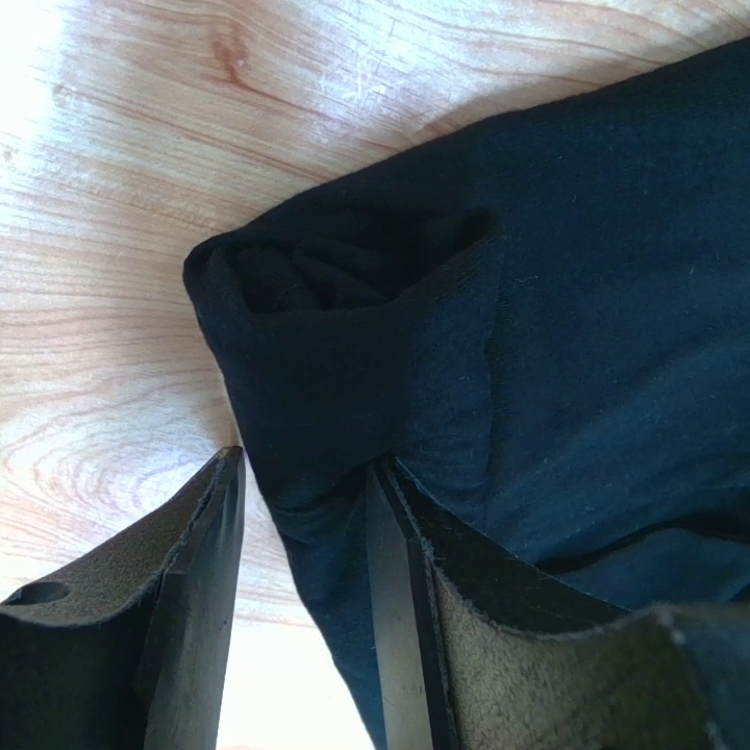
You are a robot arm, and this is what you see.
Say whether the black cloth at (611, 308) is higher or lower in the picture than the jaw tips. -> In the picture, the black cloth at (611, 308) appears higher than the jaw tips.
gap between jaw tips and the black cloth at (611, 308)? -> The gap from the gripper tips to the black cloth at (611, 308) is around 0.073 m.
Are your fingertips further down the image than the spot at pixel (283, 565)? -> No.
